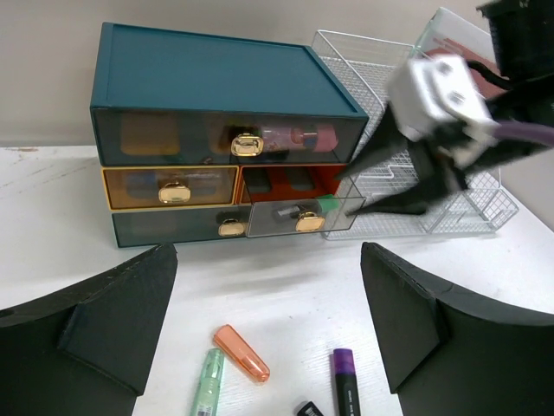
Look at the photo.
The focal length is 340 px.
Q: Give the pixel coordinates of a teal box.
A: <216, 78>
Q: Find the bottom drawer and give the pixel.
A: <173, 227>
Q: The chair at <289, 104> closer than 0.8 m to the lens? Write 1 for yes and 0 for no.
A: Not in the image
